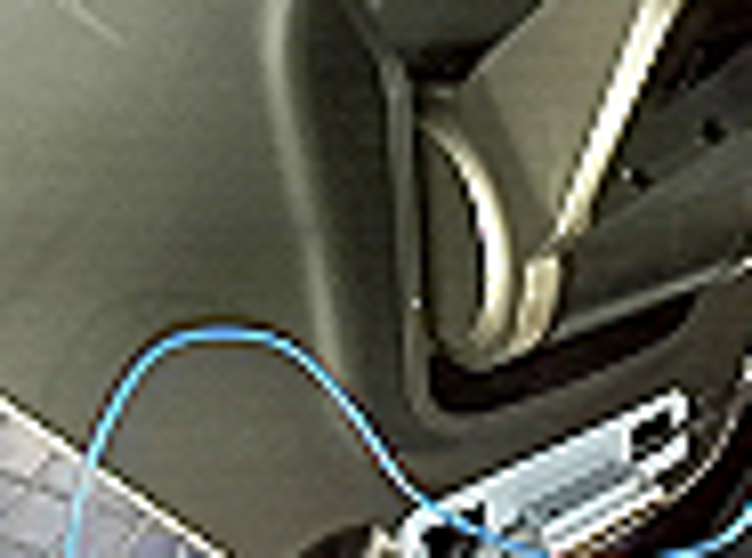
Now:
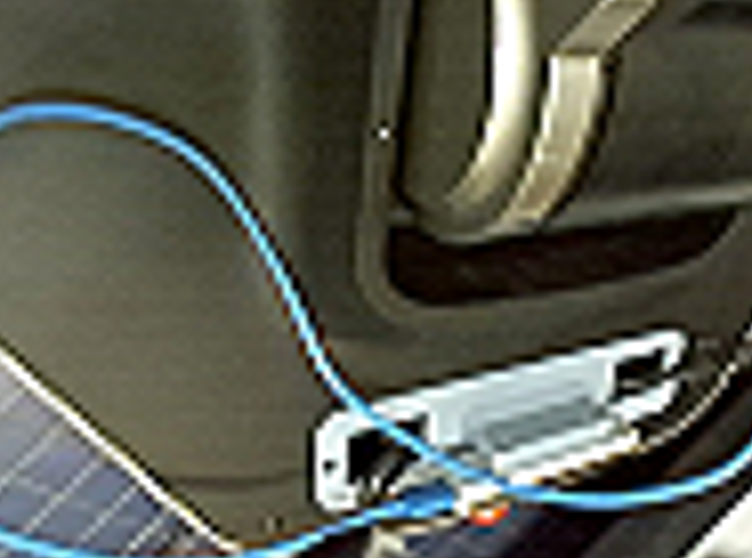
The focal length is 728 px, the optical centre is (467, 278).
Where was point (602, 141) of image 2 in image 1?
[568, 291]
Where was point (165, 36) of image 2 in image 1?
[250, 265]
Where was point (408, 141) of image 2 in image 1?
[431, 297]
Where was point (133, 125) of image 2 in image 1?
[239, 335]
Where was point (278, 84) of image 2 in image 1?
[332, 278]
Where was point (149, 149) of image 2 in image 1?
[251, 348]
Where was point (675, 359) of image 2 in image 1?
[681, 416]
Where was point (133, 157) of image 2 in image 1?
[239, 353]
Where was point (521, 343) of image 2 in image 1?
[548, 428]
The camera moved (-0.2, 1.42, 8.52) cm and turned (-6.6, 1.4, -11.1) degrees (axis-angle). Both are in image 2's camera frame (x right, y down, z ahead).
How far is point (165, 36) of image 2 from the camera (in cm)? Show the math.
Match in image 1: (250, 265)
Lens distortion: small
With the camera's turn undone = (250, 265) rotated by (6.6, -1.4, 11.1) degrees = (243, 136)
Parallax in y = 136 - 36 = 100 px
Pixels from centre = 136 - 278 = -142 px
Depth = (focal length * move down - pixels from centre * move ahead) / parallax = (728 * 1.42 - (-142) * 8.52) / 100 = (1033.76 - (-1209.84)) / 100 = 2243.6 / 100 = 22.4 cm
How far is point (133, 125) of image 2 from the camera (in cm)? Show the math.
Match in image 1: (239, 335)
Lens distortion: small
With the camera's turn undone = (239, 335) rotated by (6.6, -1.4, 11.1) degrees = (220, 205)
Parallax in x = 220 - 133 = 87 px
Pixels from centre = 220 - 467 = -247 px
Depth = (focal length * move right - pixels from centre * move ahead) / parallax = (728 * (-0.2) - (-247) * 8.52) / 87 = (-145.6 - (-2104.44)) / 87 = 1958.84 / 87 = 22.5 cm
